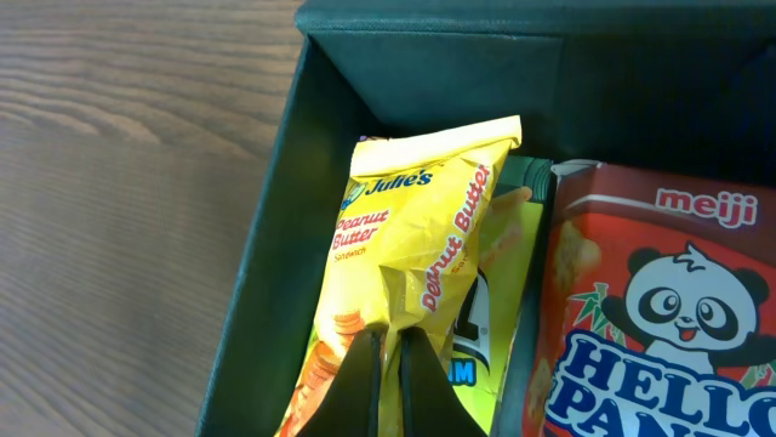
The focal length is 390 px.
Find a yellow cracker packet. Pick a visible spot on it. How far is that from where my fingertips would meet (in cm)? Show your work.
Where the fingertips would meet: at (383, 361), depth ≈ 9.5 cm
Yellow cracker packet: at (400, 274), depth ≈ 9.6 cm
Forward = object depth - fingertip depth = 9.6 - 9.5 = 0.1 cm
Right of the fingertips ≈ 0.4 cm
Down from the fingertips ≈ -2.1 cm
Total distance = √(forward² + right² + down²) = √(0.1² + 0.4² + (-2.1)²) = 2.1 cm
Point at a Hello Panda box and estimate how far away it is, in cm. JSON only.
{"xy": [656, 362], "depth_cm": 10.5}
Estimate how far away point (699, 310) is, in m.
0.105
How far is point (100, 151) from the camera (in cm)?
26.9
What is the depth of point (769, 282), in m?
0.102
